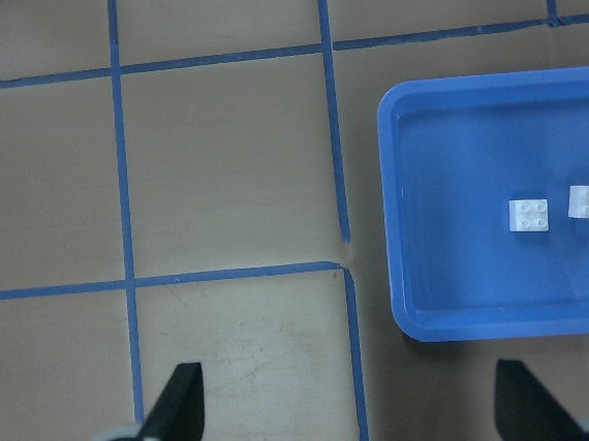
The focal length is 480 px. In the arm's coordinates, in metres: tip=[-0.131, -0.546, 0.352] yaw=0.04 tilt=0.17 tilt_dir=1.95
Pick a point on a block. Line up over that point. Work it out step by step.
Block: pixel (529, 214)
Where the gripper would land: (346, 265)
Offset right in the image ≈ 0.187 m
Offset up in the image ≈ 0.053 m
Image right, in the arm's axes = (cos(yaw), sin(yaw)) = (cos(0.04), sin(0.04)) = (0.999, 0.040)
Image up, in the arm's axes = (-sin(yaw), cos(yaw)) = (-0.040, 0.999)
Move = offset right * image right + offset up * image up = 0.187 * (0.999, 0.040) + 0.053 * (-0.040, 0.999) = (0.185, 0.060) m
Goal = tip + move = (-0.131, -0.546) + (0.185, 0.060) = (0.054, -0.486) m
Length of the move = sqrt(0.185^2 + 0.060^2) = 0.194 m
Lined up before moving (within 0.02 m)? 0.194 >= 0.02, so no
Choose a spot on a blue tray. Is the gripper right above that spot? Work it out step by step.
Blue tray: pixel (471, 144)
Where the gripper would land: (346, 265)
Offset right in the image ≈ 0.136 m
Offset up in the image ≈ 0.130 m
Image right, in the arm's axes = (cos(yaw), sin(yaw)) = (cos(0.04), sin(0.04)) = (0.999, 0.040)
Image up, in the arm's axes = (-sin(yaw), cos(yaw)) = (-0.040, 0.999)
Move = offset right * image right + offset up * image up = 0.136 * (0.999, 0.040) + 0.130 * (-0.040, 0.999) = (0.131, 0.135) m
Goal = tip + move = (-0.131, -0.546) + (0.131, 0.135) = (0.000, -0.411) m
Length of the move = sqrt(0.131^2 + 0.135^2) = 0.188 m
Lined up (within 0.02 m)? 0.188 >= 0.02, so no
